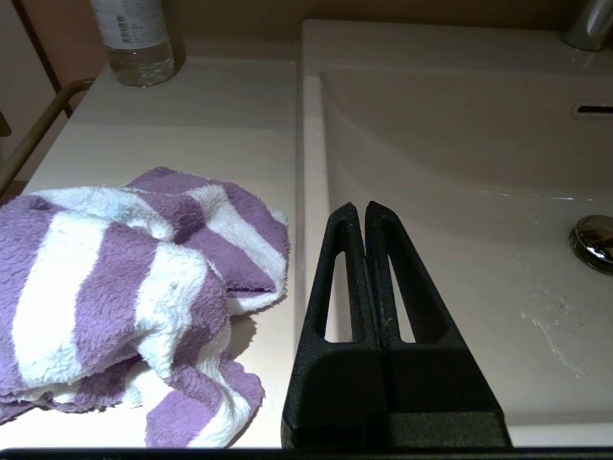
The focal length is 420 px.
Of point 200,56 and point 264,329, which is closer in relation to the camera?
point 264,329

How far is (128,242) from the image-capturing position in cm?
20.2

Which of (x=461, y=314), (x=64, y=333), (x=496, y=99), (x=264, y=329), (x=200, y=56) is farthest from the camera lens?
(x=200, y=56)

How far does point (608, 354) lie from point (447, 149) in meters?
0.232

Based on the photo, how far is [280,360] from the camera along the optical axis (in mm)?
238

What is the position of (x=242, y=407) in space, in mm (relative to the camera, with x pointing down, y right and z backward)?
(88, -31, -207)

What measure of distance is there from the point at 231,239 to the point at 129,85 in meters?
0.281

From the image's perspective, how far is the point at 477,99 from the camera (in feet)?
1.336

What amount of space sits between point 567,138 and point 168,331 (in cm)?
43.7

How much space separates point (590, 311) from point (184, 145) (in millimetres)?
373

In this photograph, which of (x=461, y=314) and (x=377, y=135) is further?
(x=377, y=135)

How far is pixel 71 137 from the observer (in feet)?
1.257

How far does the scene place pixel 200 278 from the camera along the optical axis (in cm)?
19.0

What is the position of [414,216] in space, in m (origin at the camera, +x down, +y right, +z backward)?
(-0.012, 0.101, -0.384)

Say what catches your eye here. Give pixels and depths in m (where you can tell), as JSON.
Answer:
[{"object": "clear water bottle", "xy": [131, 37]}, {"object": "cream counter", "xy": [202, 121], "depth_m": 0.409}, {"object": "round chrome drain plug", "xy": [608, 245], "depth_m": 0.361}, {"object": "sink basin", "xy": [490, 179], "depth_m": 0.431}]

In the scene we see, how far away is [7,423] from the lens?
0.213m

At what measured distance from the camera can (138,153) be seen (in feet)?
1.212

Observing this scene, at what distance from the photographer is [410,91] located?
404 mm
